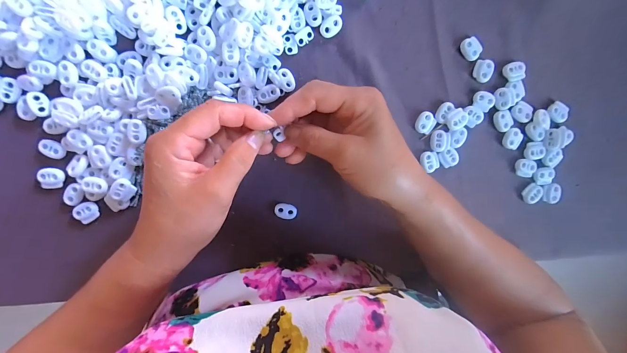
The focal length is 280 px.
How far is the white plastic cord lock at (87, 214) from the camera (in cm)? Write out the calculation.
Edges: (71, 213), (100, 213)
Real span ≈ 2.8 cm
Span in the image = 100 - 71 = 29 px
Distance from the camera = focal length * real span / span in the image = 280 * 2.8 / 29 = 27.0 cm
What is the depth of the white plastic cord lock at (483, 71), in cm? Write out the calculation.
Edges: (483, 59), (483, 83)
Real span ≈ 2.4 cm
Span in the image = 83 - 59 = 24 px
Distance from the camera = focal length * real span / span in the image = 280 * 2.4 / 24 = 28.0 cm
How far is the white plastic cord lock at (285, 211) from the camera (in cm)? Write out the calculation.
Edges: (273, 211), (297, 211)
Real span ≈ 2.4 cm
Span in the image = 297 - 273 = 24 px
Distance from the camera = focal length * real span / span in the image = 280 * 2.4 / 24 = 28.0 cm
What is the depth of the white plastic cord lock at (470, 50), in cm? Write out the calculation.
Edges: (465, 39), (477, 58)
Real span ≈ 2.4 cm
Span in the image = sqrt((477 - 465)^2 + (58 - 39)^2) = 22 px
Distance from the camera = focal length * real span / span in the image = 280 * 2.4 / 22 = 30.5 cm
